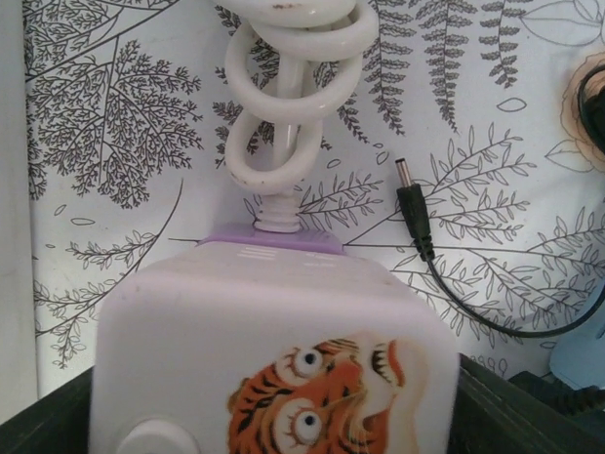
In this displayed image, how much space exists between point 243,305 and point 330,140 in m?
0.09

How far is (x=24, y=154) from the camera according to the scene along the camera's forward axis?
5.63 inches

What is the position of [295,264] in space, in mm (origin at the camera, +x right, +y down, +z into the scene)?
(-2, 9, 98)

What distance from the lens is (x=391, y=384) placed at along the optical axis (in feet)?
0.22

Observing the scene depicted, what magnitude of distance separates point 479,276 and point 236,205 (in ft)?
0.29

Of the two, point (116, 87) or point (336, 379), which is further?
point (116, 87)

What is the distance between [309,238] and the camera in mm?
142

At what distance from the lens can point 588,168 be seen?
0.480 ft

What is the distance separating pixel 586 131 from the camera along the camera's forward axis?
0.14m

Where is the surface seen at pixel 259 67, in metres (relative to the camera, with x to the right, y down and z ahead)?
(-0.015, -0.055, 0.145)

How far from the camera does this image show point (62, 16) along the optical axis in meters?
0.14

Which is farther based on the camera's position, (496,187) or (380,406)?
(496,187)

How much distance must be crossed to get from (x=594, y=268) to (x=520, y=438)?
0.11 metres

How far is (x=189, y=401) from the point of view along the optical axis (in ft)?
0.21

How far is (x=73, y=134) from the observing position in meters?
0.15

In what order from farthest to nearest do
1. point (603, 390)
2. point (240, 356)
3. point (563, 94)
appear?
point (563, 94) → point (603, 390) → point (240, 356)

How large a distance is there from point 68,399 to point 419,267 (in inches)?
4.54

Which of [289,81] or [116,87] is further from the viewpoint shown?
[116,87]

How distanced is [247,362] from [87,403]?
1.32 inches

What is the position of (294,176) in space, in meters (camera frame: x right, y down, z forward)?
(-0.003, -0.016, 0.130)

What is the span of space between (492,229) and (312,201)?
0.06m

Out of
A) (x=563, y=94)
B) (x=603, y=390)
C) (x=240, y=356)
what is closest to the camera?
(x=240, y=356)

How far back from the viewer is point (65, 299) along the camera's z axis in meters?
0.15
